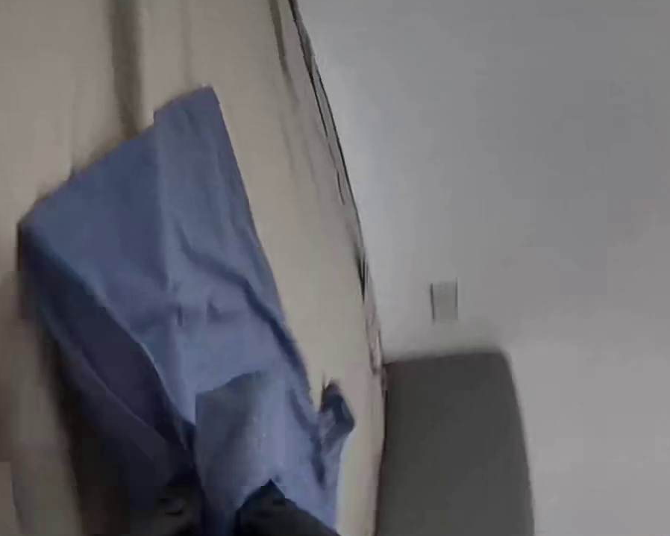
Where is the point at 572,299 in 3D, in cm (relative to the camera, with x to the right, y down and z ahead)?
(88.9, 10.0, 144.5)

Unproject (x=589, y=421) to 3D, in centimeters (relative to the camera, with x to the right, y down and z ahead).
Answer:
(120.6, 65.1, 168.0)

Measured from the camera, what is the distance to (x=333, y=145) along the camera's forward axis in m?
1.080

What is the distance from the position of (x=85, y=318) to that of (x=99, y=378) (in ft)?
0.093

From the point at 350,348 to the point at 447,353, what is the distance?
2.788ft

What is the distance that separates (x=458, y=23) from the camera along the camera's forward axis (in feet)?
3.288

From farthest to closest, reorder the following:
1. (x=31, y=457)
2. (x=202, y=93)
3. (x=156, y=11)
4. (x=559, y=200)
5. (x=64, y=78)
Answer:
(x=559, y=200) > (x=202, y=93) > (x=156, y=11) > (x=64, y=78) > (x=31, y=457)

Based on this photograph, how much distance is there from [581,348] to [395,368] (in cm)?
78.0

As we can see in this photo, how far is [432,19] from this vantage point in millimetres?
1002

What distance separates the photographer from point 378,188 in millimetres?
1308

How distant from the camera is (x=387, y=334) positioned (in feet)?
5.412

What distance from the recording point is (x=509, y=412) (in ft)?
4.504

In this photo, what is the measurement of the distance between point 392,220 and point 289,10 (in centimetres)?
70.3

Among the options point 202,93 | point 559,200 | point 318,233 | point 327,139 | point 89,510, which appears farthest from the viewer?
point 559,200

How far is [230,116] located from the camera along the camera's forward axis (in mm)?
438

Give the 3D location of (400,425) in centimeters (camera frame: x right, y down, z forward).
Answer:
(24.7, 54.2, 143.2)

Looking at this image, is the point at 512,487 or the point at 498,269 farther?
the point at 498,269

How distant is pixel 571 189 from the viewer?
1.225 m

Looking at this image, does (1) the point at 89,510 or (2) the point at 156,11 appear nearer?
(1) the point at 89,510

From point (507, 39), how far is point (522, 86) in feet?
0.447

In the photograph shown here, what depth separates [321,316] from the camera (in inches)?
28.17

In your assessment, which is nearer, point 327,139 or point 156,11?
point 156,11

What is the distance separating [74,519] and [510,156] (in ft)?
4.312
